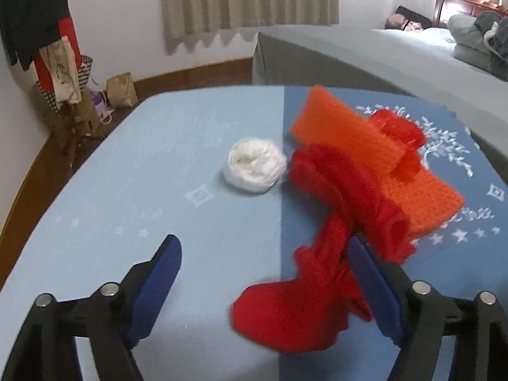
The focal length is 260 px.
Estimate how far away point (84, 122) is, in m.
1.273
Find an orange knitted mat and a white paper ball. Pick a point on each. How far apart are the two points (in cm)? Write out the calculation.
Orange knitted mat: pixel (369, 150), depth ≈ 21.8 cm
White paper ball: pixel (255, 165), depth ≈ 22.5 cm
Difference in the image plane ≈ 10.4 cm
Depth difference = 22.5 - 21.8 = 0.7 cm
Distance = √(difference in the image plane² + depth difference²) = √(10.4² + 0.7²) = 10.4 cm
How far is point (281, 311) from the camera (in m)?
0.134
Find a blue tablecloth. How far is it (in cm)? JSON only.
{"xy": [198, 258], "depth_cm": 18.4}
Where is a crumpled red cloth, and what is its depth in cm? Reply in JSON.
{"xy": [331, 216], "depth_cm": 18.0}
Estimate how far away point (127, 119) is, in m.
0.391
